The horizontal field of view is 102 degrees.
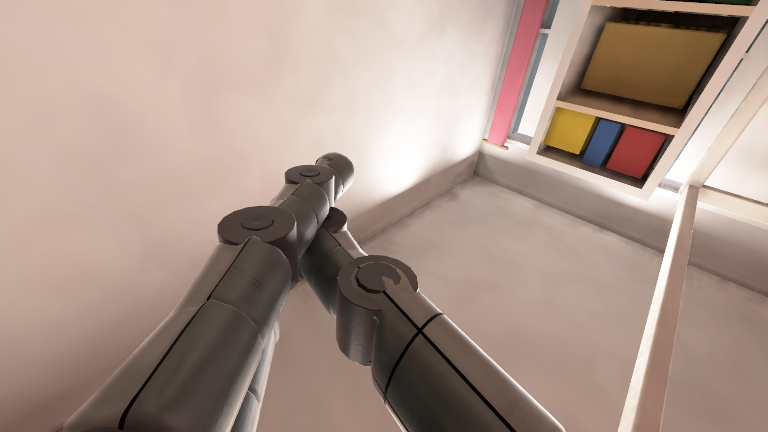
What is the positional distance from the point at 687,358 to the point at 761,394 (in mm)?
284

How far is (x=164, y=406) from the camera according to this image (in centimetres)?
3.8

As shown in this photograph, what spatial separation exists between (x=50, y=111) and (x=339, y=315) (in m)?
1.180

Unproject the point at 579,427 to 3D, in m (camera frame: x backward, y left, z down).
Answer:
(-1.330, -0.826, 0.894)

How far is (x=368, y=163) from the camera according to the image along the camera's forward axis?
187.9 centimetres

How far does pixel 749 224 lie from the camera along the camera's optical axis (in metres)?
1.962

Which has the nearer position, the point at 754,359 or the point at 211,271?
the point at 211,271

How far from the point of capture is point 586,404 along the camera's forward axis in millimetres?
1409

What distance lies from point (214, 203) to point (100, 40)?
60.6 cm

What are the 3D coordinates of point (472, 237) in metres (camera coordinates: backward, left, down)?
(-2.340, -0.658, 0.160)

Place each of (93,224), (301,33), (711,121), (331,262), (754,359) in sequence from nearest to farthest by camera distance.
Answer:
(331,262) < (93,224) < (301,33) < (754,359) < (711,121)

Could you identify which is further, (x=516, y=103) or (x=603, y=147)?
(x=516, y=103)

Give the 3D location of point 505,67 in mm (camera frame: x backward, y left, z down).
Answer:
(-2571, -993, -1213)

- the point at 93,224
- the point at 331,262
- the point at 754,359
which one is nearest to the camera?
the point at 331,262

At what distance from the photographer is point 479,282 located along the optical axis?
1.973 meters

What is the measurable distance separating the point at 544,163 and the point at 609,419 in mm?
1170

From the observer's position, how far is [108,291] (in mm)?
1122

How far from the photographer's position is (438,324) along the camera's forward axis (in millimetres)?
65

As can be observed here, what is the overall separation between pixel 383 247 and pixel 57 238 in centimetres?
158.4

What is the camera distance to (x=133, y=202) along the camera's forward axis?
3.469 feet

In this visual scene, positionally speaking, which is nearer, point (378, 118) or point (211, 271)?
point (211, 271)

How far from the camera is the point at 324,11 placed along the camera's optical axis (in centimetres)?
125.9

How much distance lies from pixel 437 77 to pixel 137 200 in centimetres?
172.5
